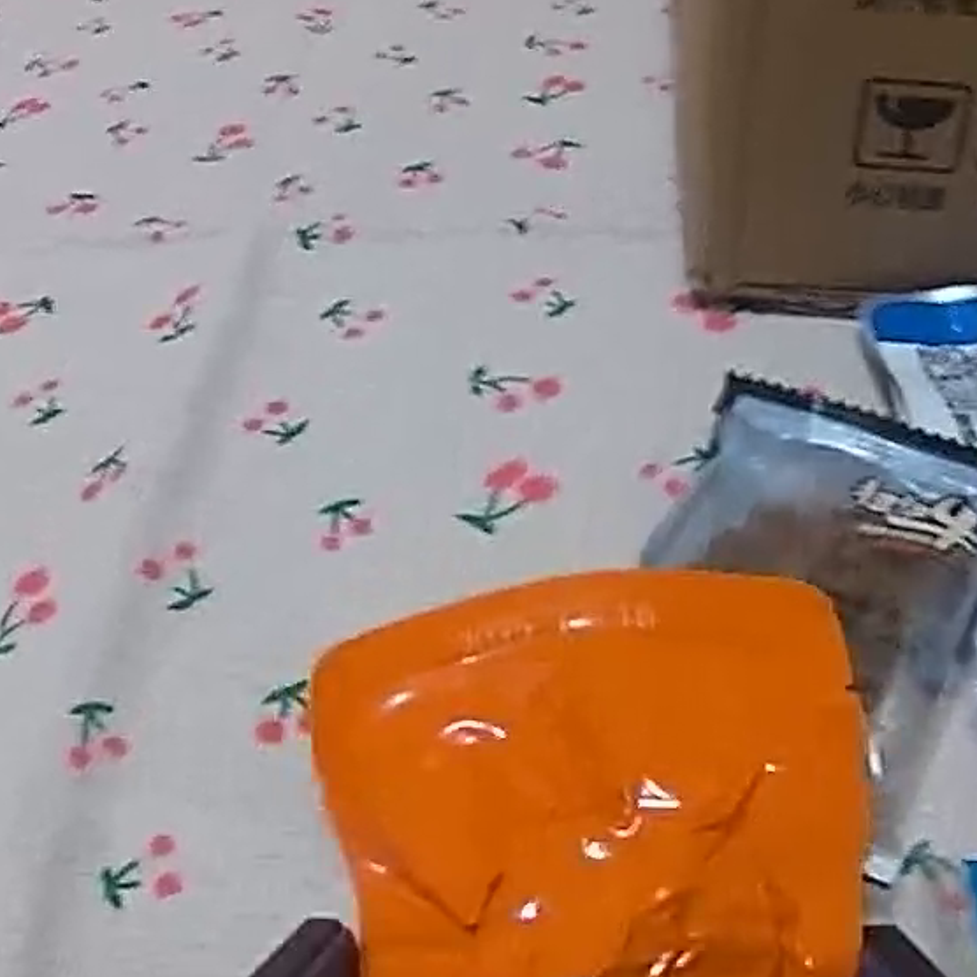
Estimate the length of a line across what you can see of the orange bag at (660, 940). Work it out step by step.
True size ≈ 5.5 cm
Opposite edges: (363, 950), (860, 934)
Apparent size = √((860 - 363)² + (950 - 934)²) = 497 px
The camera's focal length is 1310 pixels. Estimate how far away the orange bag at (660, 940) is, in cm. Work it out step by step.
Depth = focal length × true size / apparent size = 1310 × 5.5 / 497 = 14.5 cm
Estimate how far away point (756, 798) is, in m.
0.146
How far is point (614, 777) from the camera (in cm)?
14.8
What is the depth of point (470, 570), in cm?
20.7
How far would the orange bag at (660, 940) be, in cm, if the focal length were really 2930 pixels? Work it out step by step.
Depth = focal length × true size / apparent size = 2930 × 5.5 / 497 = 32.4 cm
